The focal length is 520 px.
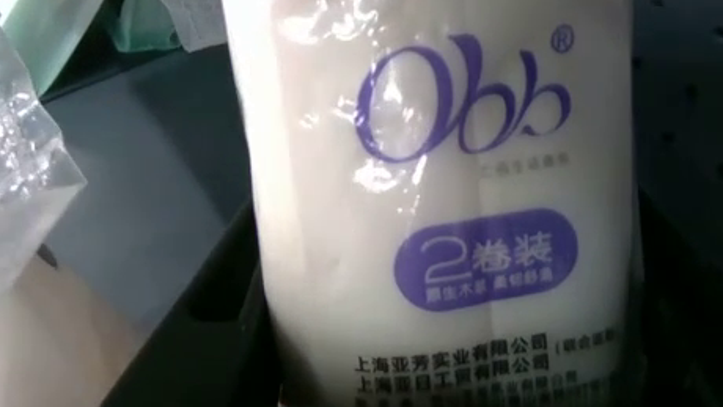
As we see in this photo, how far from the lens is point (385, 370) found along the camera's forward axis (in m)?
0.077

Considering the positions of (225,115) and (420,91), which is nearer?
(420,91)

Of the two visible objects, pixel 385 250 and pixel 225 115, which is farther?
pixel 225 115

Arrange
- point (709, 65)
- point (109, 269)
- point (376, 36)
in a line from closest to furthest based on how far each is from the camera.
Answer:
point (376, 36)
point (709, 65)
point (109, 269)

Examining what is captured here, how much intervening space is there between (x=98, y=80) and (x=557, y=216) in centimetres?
41.9

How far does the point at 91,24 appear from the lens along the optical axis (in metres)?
0.389

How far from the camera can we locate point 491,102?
2.72 inches

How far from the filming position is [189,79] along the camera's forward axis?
0.408 metres

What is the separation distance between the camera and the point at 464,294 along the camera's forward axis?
0.074 m

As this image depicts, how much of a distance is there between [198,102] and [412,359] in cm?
35.1

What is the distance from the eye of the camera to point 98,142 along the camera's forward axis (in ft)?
1.201

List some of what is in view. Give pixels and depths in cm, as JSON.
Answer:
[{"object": "roll pack", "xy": [434, 142], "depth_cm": 7.0}]

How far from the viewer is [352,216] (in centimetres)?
7.4

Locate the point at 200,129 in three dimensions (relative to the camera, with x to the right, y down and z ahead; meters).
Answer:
(-0.112, -0.052, 0.369)

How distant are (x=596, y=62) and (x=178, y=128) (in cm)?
34.3

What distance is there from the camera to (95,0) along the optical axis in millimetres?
369

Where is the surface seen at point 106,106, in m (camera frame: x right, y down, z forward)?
(-0.187, -0.072, 0.390)
